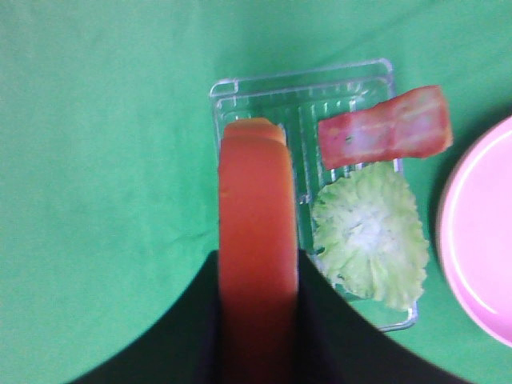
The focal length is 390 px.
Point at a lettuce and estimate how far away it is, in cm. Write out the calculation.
Pixel: (370, 243)
Endpoints: (349, 177), (388, 306)
Apparent span = √((388 − 349)² + (306 − 177)²) = 135 px
Actual span ≈ 10.6 cm
Distance from the camera = focal length × actual span / apparent span = 390 × 10.6 / 135 = 30.6 cm
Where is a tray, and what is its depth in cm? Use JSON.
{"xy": [294, 100], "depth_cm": 32.8}
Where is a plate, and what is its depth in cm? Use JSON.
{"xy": [475, 212], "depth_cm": 33.3}
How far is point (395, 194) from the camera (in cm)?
29.1
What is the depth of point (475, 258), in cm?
33.4
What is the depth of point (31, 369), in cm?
33.3
